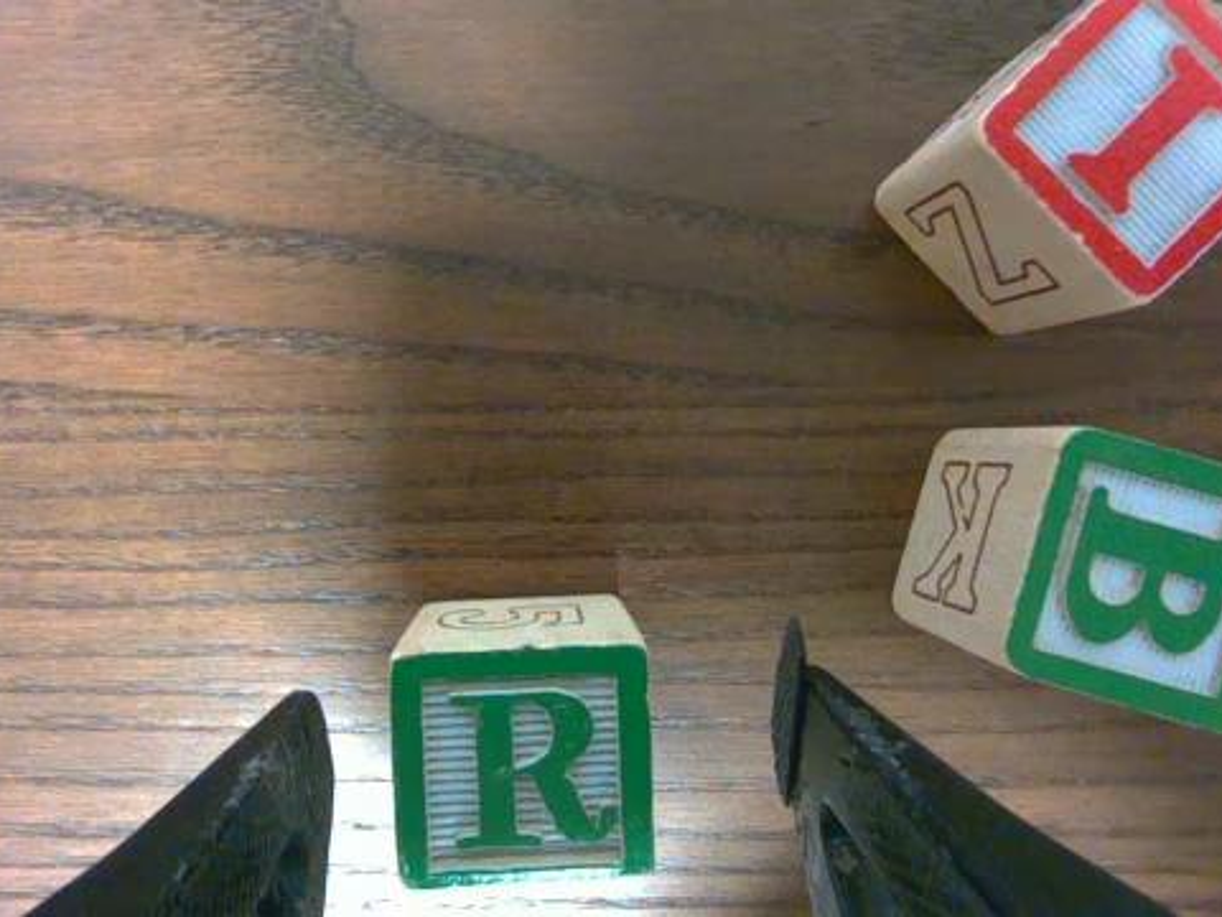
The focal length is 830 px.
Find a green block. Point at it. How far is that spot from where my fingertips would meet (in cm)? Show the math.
Where the fingertips would meet: at (534, 758), depth ≈ 9.5 cm
Green block: at (520, 671), depth ≈ 9.5 cm
Forward = object depth − fingertip depth = 9.5 − 9.5 = 0.0 cm
Right of the fingertips ≈ -0.2 cm
Down from the fingertips ≈ -1.0 cm
Total distance = √(forward² + right² + down²) = √(0.0² + (-0.2)² + (-1.0)²) = 1.0 cm
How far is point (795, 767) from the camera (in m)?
0.082
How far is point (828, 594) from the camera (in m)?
0.127
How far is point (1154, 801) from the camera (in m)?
0.128
